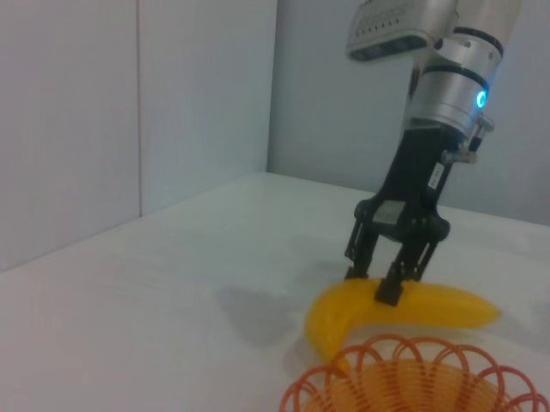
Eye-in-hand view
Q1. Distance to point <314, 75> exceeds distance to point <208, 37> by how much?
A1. approx. 20.4 cm

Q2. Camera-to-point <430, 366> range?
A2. approx. 39.2 cm

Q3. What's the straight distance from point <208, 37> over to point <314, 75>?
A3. approx. 27.3 cm

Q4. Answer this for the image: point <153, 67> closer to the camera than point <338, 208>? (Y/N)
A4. Y

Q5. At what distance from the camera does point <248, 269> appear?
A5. approx. 61.4 cm

